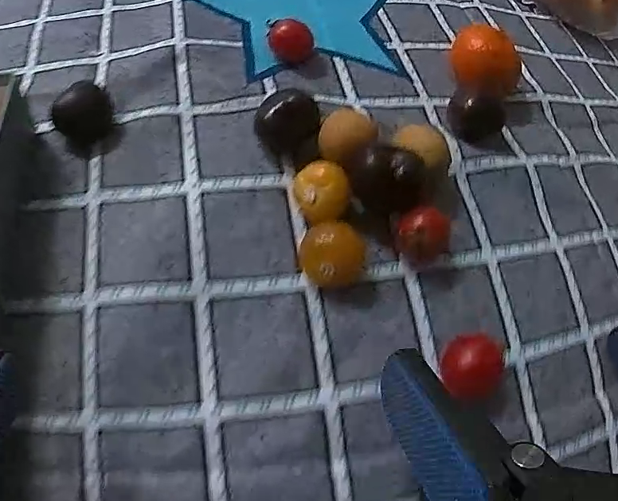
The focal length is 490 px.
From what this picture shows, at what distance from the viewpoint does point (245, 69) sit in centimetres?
21.8

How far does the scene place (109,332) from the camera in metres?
0.154

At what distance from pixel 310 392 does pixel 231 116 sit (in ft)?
0.394

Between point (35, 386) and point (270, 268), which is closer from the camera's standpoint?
point (35, 386)

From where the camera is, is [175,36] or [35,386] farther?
[175,36]

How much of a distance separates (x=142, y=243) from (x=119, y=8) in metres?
0.150

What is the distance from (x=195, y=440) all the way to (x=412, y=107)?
0.572 ft

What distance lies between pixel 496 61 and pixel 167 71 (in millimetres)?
160

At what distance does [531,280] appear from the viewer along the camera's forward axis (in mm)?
194

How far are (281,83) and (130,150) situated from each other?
77mm

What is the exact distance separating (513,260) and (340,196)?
82mm

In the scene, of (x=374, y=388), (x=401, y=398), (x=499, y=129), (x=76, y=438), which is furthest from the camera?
(x=499, y=129)

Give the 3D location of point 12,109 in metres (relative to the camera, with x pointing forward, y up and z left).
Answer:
(0.154, 0.053, 0.110)

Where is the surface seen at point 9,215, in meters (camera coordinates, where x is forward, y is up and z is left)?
(0.153, 0.012, 0.107)

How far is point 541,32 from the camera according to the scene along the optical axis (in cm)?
28.9

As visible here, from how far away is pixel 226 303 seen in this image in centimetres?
16.7

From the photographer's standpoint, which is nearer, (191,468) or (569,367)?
(191,468)

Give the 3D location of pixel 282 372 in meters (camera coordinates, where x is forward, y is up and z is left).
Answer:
(0.160, -0.040, 0.008)

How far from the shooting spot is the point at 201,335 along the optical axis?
0.160 m

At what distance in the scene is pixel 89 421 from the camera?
139 millimetres

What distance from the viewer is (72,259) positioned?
16.3 centimetres

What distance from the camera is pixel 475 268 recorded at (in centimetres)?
19.2

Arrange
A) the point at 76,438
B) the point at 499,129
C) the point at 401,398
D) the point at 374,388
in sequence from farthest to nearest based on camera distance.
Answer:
1. the point at 499,129
2. the point at 374,388
3. the point at 76,438
4. the point at 401,398
